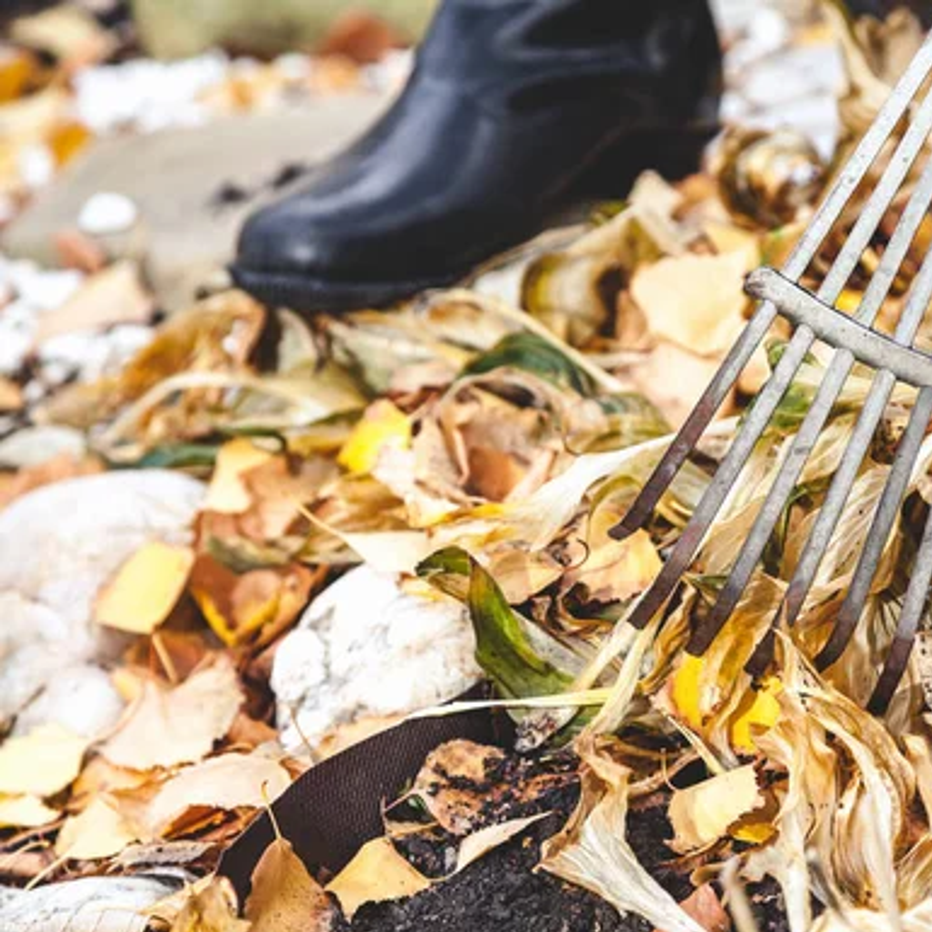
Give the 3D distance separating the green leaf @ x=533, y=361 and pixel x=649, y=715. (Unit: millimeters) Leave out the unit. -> 208
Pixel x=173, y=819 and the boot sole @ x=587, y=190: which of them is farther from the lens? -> boot sole @ x=587, y=190
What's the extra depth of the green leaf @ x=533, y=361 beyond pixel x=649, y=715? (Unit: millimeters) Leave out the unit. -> 149
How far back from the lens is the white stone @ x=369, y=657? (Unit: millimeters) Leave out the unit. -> 930
